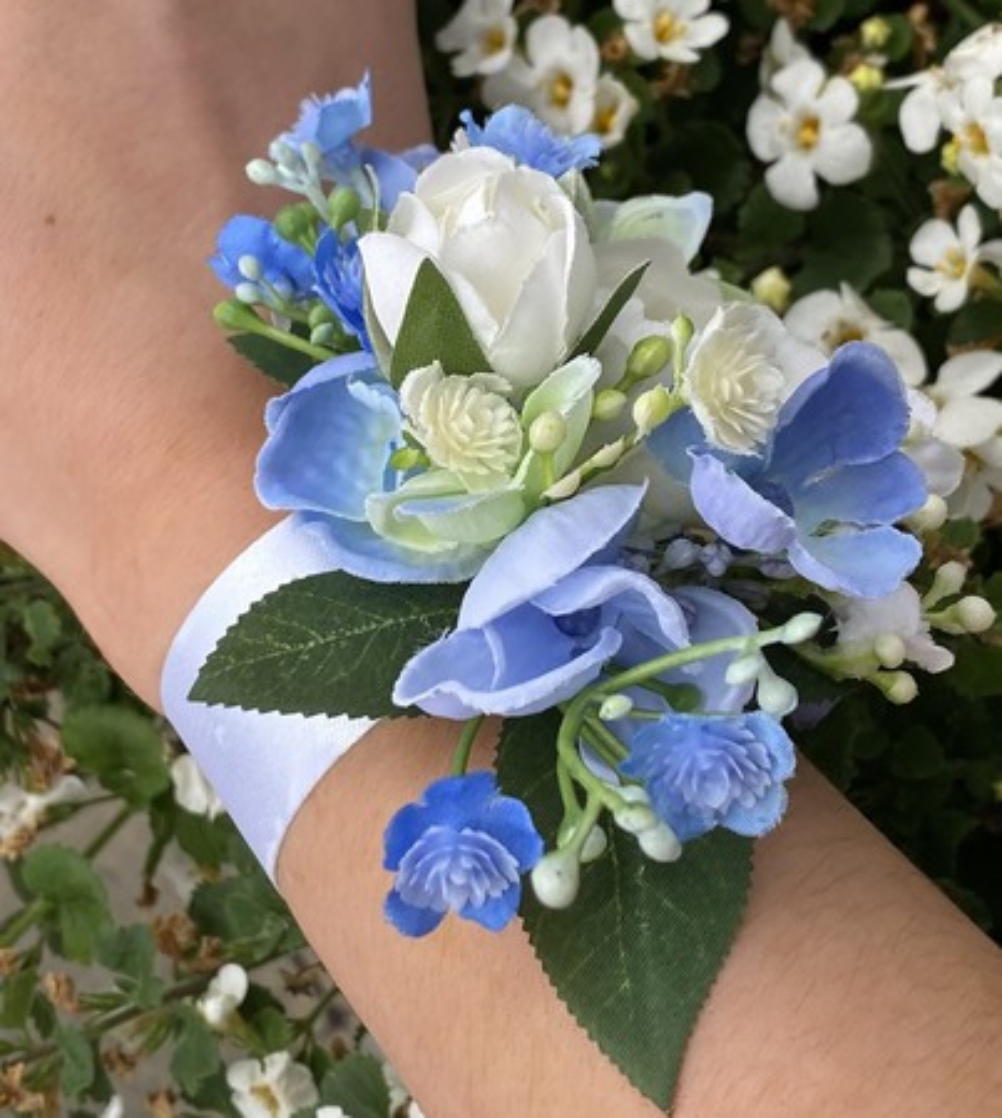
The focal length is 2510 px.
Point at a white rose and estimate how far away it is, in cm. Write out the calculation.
Pixel: (491, 259)
Endpoints: (404, 195), (583, 331)
Apparent size = √((583 − 404)² + (331 − 195)²) = 225 px
True size ≈ 2.8 cm
Distance = focal length × true size ÷ apparent size = 2510 × 2.8 ÷ 225 = 31.2 cm
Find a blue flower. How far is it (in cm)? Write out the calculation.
Pixel: (545, 614)
Endpoints: (399, 704), (642, 495)
Apparent size = √((642 − 399)² + (704 − 495)²) = 321 px
True size ≈ 3.9 cm
Distance = focal length × true size ÷ apparent size = 2510 × 3.9 ÷ 321 = 30.5 cm
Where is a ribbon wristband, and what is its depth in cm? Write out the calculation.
Pixel: (252, 736)
Endpoints: (249, 547), (269, 875)
Apparent size = √((269 − 249)² + (875 − 547)²) = 329 px
True size ≈ 4.6 cm
Distance = focal length × true size ÷ apparent size = 2510 × 4.6 ÷ 329 = 35.1 cm
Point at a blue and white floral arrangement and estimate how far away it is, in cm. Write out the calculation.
Pixel: (565, 542)
Endpoints: (364, 80), (670, 1094)
Apparent size = √((670 − 364)² + (1094 − 80)²) = 1059 px
True size ≈ 13.2 cm
Distance = focal length × true size ÷ apparent size = 2510 × 13.2 ÷ 1059 = 31.3 cm
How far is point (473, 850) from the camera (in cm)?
29.0
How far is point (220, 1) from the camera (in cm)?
47.0
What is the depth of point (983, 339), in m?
0.47
